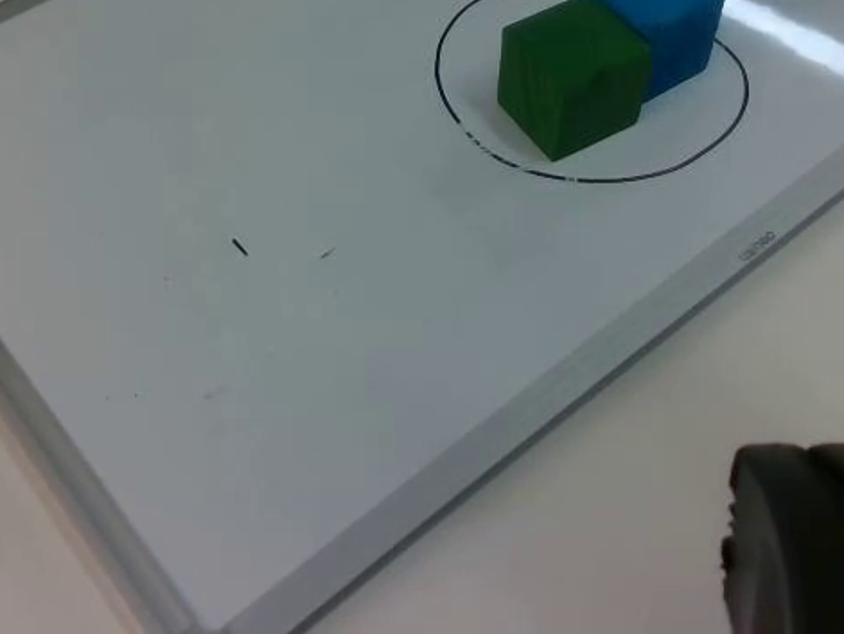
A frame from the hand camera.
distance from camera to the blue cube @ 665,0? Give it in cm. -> About 52.1 centimetres from the camera.
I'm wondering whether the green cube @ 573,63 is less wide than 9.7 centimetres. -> Yep.
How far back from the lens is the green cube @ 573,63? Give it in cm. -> Roughly 49.7 centimetres.
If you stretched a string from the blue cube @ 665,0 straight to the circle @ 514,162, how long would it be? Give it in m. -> Roughly 0.103 metres.
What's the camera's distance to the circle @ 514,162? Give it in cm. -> Somewhere near 52.8 centimetres.
